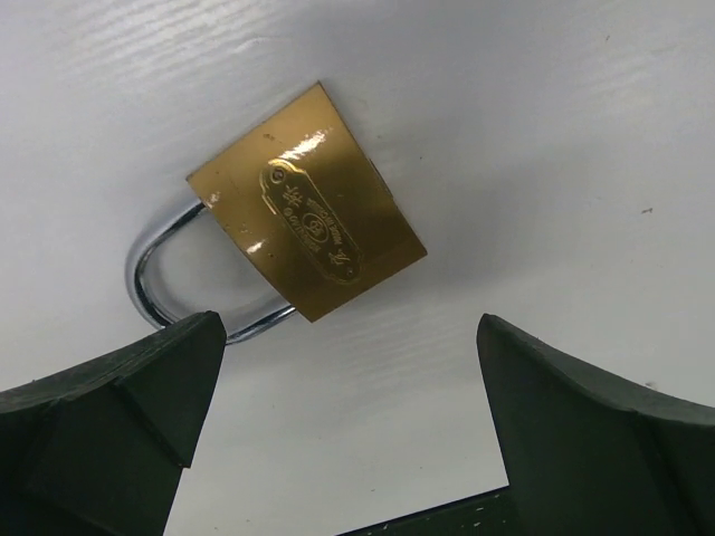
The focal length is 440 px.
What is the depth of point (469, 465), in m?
0.231
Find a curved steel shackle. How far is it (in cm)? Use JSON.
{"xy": [143, 268], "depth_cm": 15.8}
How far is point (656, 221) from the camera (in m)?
0.168
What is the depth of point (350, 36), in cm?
12.8
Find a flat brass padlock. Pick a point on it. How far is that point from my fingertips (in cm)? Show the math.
Where the fingertips would meet: pixel (348, 320), depth ~ 15.0 cm
Flat brass padlock: pixel (307, 201), depth ~ 13.5 cm
Ahead = object depth - fingertip depth = 13.5 - 15.0 = -1.5 cm
Right of the fingertips ~ -1.2 cm
Down from the fingertips ~ -3.8 cm
Total distance = sqrt(ahead**2 + right**2 + down**2) = sqrt((-1.5)**2 + (-1.2)**2 + (-3.8)**2) = 4.3 cm
